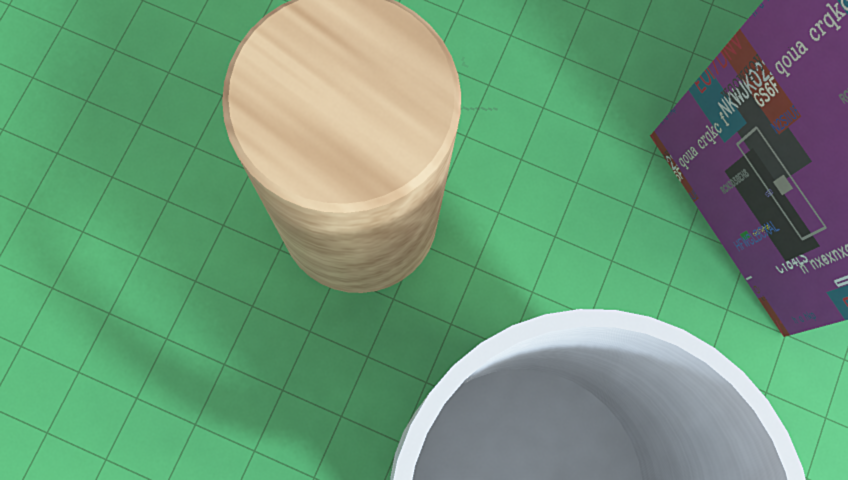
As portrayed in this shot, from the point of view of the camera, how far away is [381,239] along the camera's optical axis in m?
0.19

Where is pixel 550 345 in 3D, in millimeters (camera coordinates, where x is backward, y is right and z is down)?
(-180, 26, 21)

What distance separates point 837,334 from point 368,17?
16.5 cm

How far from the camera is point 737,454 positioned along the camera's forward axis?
16.5cm

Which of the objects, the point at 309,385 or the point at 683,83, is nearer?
the point at 309,385

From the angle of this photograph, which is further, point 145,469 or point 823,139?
point 145,469

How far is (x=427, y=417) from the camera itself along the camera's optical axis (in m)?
0.15

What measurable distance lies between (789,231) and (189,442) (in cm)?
16.2

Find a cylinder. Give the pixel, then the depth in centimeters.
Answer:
(346, 134), 16.1 centimeters

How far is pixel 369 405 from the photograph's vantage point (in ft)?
0.79

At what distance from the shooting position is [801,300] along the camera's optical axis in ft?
0.74

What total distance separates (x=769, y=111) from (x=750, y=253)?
2.12 inches

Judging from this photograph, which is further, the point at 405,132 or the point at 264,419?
the point at 264,419

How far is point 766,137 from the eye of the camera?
0.20 meters

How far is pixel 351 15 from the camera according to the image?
6.56 inches

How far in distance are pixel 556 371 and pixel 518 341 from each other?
0.280ft

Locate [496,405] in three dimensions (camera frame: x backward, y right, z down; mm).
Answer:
(-236, 19, 44)

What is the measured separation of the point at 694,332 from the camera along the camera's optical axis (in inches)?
9.71
